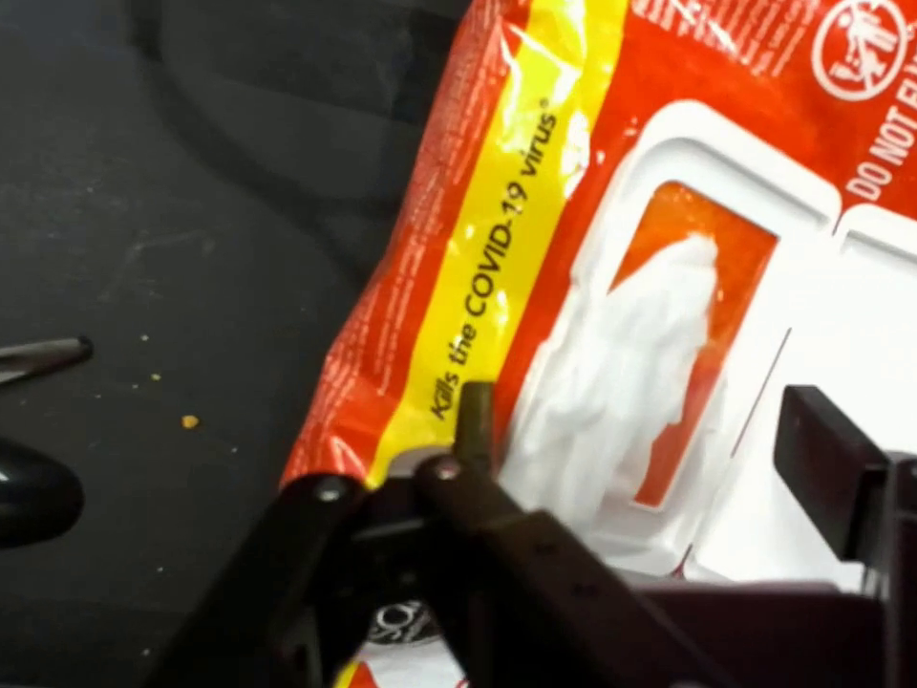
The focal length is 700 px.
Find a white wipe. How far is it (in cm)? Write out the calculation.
Pixel: (605, 388)
Edges: (540, 347), (684, 398)
Size in pixels = sqrt((684 - 540)**2 + (398 - 347)**2) = 153 px
Actual size ~ 3.8 cm
Distance = focal length * actual size / size in pixels = 700 * 3.8 / 153 = 17.4 cm
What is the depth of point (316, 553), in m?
0.096
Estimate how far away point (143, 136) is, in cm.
19.2
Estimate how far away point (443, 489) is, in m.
0.114
